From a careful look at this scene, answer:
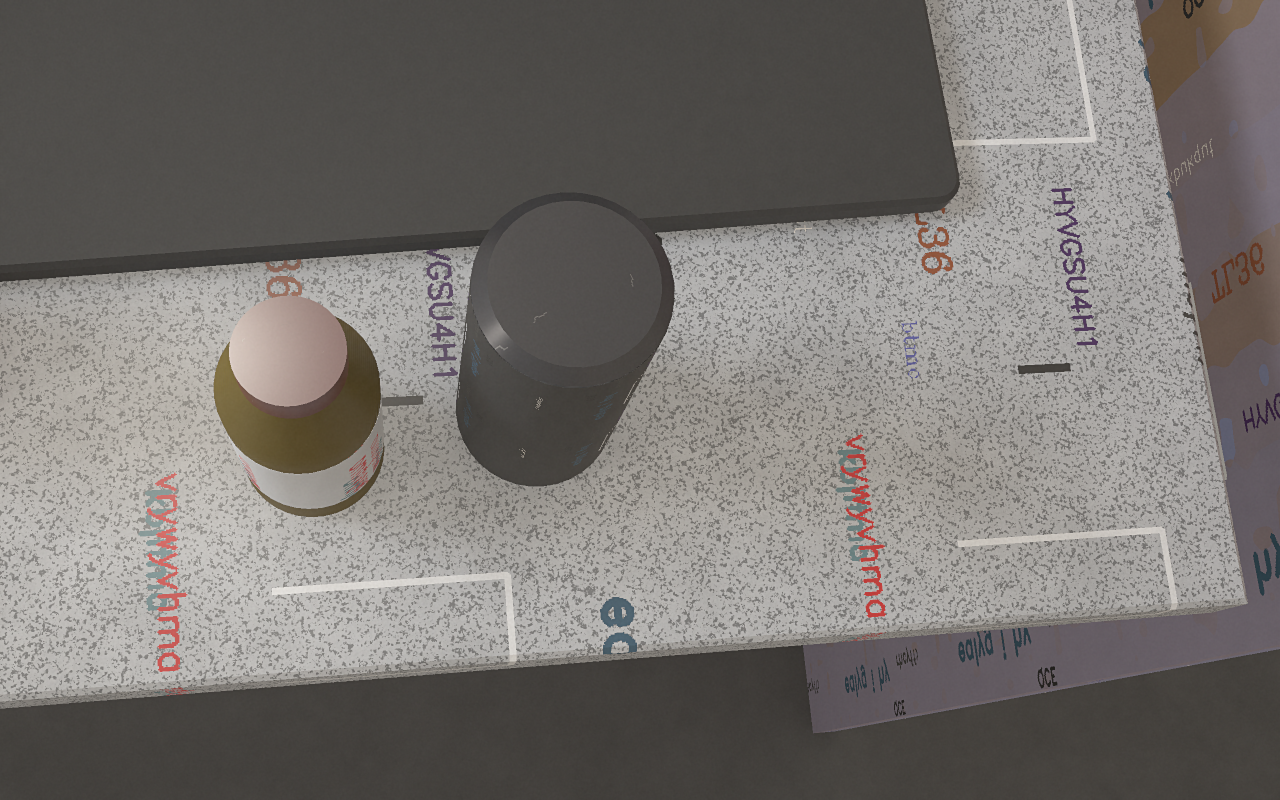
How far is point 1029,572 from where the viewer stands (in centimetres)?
53.3

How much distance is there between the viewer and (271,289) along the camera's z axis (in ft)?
1.71

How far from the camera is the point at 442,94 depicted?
534mm

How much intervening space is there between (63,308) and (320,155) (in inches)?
3.87

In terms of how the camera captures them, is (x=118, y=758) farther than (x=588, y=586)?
Yes

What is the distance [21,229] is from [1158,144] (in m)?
0.41

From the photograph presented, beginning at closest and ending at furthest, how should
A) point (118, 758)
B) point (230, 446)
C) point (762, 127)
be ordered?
point (230, 446) → point (762, 127) → point (118, 758)

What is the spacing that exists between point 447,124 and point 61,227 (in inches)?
5.18

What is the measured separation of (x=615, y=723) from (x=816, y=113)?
88.8 cm

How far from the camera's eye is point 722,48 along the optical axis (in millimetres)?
554

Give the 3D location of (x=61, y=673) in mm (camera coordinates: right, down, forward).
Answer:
(-180, 85, 479)

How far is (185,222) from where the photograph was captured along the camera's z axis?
0.51 m

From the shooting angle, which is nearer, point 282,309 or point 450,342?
point 282,309

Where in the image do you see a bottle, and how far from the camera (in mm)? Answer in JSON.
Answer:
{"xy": [302, 406], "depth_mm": 399}

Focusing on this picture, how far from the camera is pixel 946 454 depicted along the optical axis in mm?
540

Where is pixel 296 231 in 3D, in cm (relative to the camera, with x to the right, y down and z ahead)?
(-11.5, -5.6, 51.4)

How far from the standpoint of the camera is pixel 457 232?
1.713ft

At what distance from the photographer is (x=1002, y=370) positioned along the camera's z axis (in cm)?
55.1
